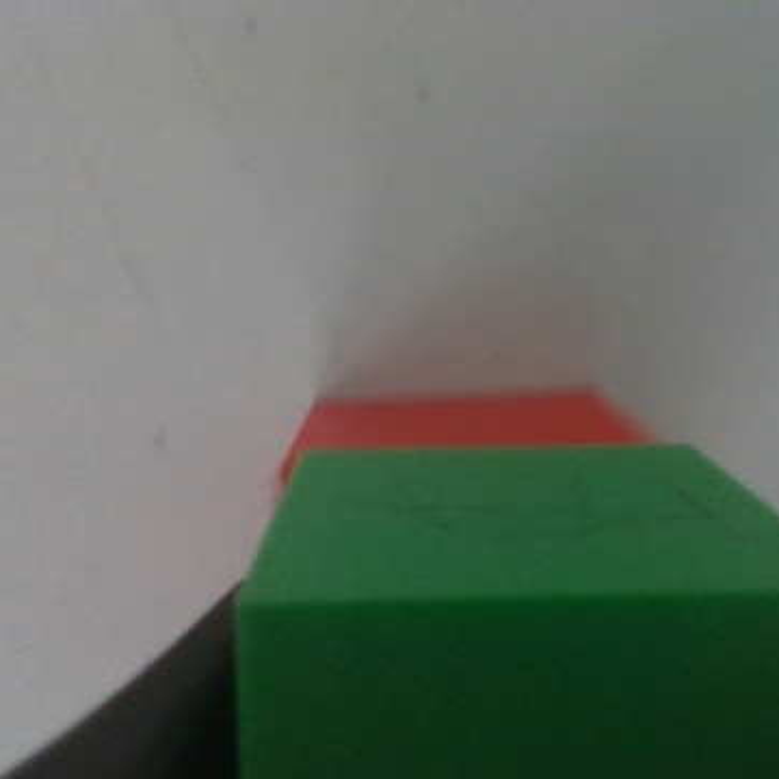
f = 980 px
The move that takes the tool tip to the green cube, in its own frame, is zero centimetres right, two centimetres up and three centimetres back.
